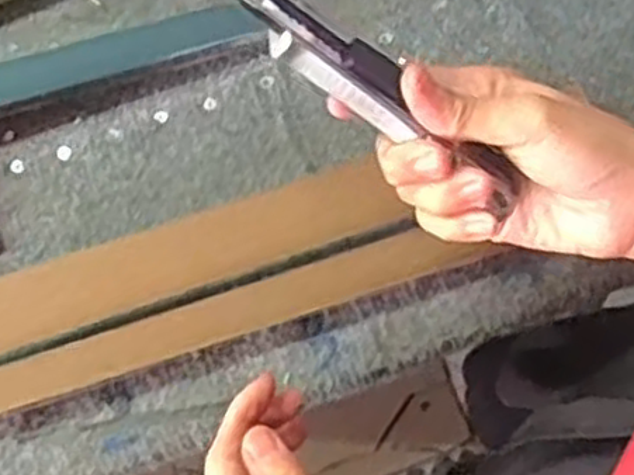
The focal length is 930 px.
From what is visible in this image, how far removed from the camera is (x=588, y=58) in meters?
0.466

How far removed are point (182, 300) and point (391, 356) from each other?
0.101 metres

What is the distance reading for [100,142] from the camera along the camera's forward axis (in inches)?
18.79

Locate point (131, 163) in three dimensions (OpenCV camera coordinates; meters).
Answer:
(-0.095, -0.038, 0.474)

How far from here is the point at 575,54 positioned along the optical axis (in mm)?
467

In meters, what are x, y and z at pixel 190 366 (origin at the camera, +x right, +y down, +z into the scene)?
(-0.059, 0.058, 0.442)

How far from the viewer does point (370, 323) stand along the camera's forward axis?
44.7 cm

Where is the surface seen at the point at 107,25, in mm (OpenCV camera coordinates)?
(-115, -117, 501)

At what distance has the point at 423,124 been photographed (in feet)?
1.125

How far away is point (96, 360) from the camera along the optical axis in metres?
0.422

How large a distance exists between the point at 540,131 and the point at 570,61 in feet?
0.476

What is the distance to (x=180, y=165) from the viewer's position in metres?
0.472

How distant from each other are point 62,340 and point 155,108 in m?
0.129

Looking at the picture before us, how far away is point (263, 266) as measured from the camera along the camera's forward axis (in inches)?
17.48

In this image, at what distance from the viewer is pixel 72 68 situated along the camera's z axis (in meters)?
0.465
